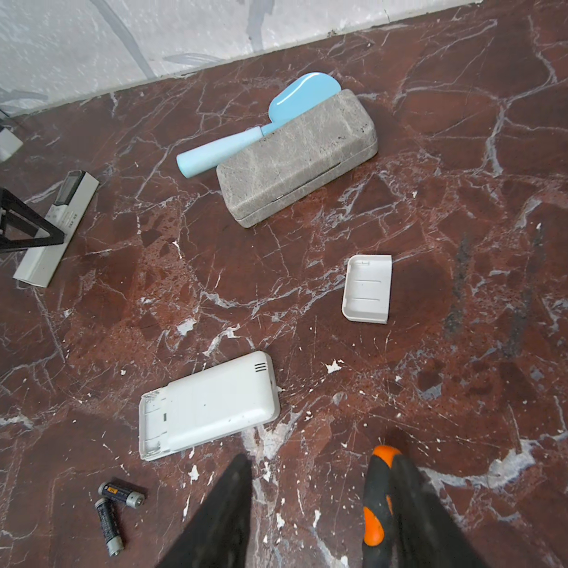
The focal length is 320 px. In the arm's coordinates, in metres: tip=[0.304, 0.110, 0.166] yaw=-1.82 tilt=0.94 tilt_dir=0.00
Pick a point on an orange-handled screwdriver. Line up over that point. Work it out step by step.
Orange-handled screwdriver: at (376, 496)
Spot straight below the gripper: (377, 454)
Error right in the image ≈ -0.002 m
Error up in the image ≈ -0.022 m
Image right, in the arm's axes = (cos(yaw), sin(yaw)) = (cos(-1.82), sin(-1.82)) = (-0.247, -0.969)
Image up, in the arm's axes = (-sin(yaw), cos(yaw)) = (0.969, -0.247)
Move = error right × image right + error up × image up = -0.002 × (-0.247, -0.969) + (-0.022) × (0.969, -0.247) = (-0.021, 0.007) m
New position = tip + move = (0.304, 0.110) + (-0.021, 0.007) = (0.283, 0.117) m
Distance to move = √((-0.021)² + 0.007²) = 0.022 m
Lined up already (within 0.02 m)? 0.022 ≥ 0.02, so no
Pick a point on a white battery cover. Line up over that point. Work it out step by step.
White battery cover: at (367, 289)
Spot straight below the gripper: (377, 454)
Error right in the image ≈ 0.000 m
Error up in the image ≈ 0.118 m
Image right, in the arm's axes = (cos(yaw), sin(yaw)) = (cos(-1.82), sin(-1.82)) = (-0.247, -0.969)
Image up, in the arm's axes = (-sin(yaw), cos(yaw)) = (0.969, -0.247)
Move = error right × image right + error up × image up = 0.000 × (-0.247, -0.969) + 0.118 × (0.969, -0.247) = (0.114, -0.029) m
New position = tip + move = (0.304, 0.110) + (0.114, -0.029) = (0.418, 0.081) m
Distance to move = √(0.114² + (-0.029)²) = 0.118 m
Lined up already (within 0.02 m)? 0.118 ≥ 0.02, so no
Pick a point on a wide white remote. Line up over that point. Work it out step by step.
Wide white remote: at (208, 406)
Spot straight below the gripper: (377, 454)
Error right in the image ≈ -0.136 m
Error up in the image ≈ 0.033 m
Image right, in the arm's axes = (cos(yaw), sin(yaw)) = (cos(-1.82), sin(-1.82)) = (-0.247, -0.969)
Image up, in the arm's axes = (-sin(yaw), cos(yaw)) = (0.969, -0.247)
Move = error right × image right + error up × image up = -0.136 × (-0.247, -0.969) + 0.033 × (0.969, -0.247) = (0.066, 0.124) m
New position = tip + move = (0.304, 0.110) + (0.066, 0.124) = (0.370, 0.234) m
Distance to move = √(0.066² + 0.124²) = 0.140 m
Lined up already (within 0.02 m)? 0.140 ≥ 0.02, so no
